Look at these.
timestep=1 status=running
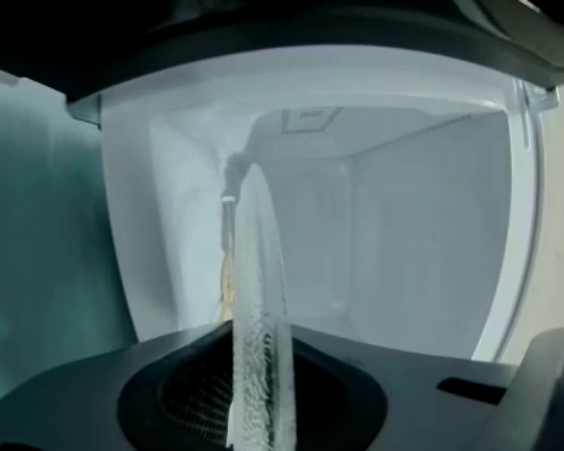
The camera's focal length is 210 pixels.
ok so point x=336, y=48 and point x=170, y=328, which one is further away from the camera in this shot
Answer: point x=170, y=328
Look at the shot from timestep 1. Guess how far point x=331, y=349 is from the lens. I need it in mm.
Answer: ~77 mm
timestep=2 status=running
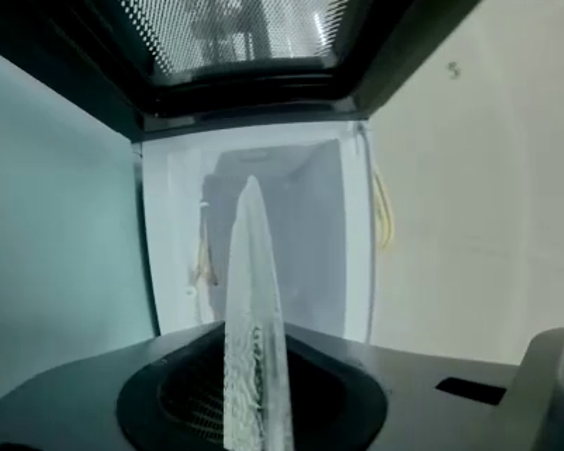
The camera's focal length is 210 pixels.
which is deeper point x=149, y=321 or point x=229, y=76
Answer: point x=149, y=321
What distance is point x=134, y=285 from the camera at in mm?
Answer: ~187 mm
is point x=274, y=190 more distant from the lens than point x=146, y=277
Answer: yes
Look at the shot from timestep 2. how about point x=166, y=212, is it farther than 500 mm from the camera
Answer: no
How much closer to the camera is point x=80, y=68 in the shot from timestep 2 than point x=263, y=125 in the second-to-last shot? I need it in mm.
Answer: 138 mm
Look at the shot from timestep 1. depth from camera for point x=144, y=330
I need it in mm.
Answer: ~95 mm
